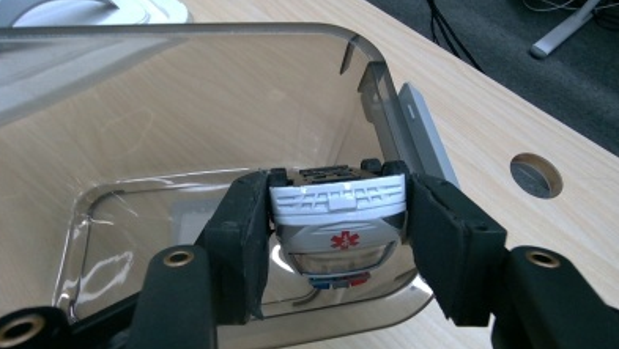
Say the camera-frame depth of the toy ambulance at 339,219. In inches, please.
4 in

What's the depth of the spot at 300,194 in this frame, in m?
0.09 m

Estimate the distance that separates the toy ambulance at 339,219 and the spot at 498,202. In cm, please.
26 cm

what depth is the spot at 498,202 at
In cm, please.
30 cm

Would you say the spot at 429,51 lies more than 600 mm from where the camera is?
No

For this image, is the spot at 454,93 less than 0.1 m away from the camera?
No

